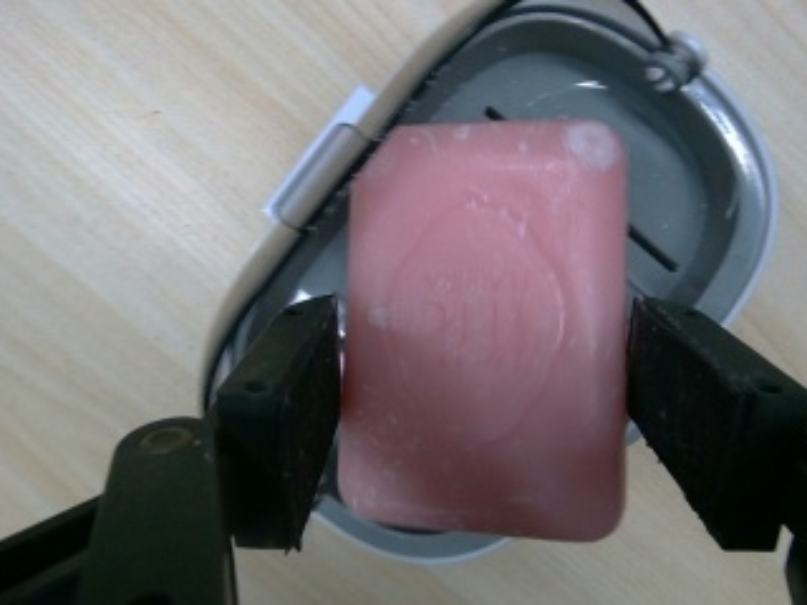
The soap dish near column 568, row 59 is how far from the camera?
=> 13.9 centimetres
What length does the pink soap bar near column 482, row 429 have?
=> 6.9 centimetres
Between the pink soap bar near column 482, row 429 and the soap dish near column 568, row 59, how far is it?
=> 10.0 centimetres
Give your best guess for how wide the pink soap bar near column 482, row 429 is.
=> 4.6 centimetres
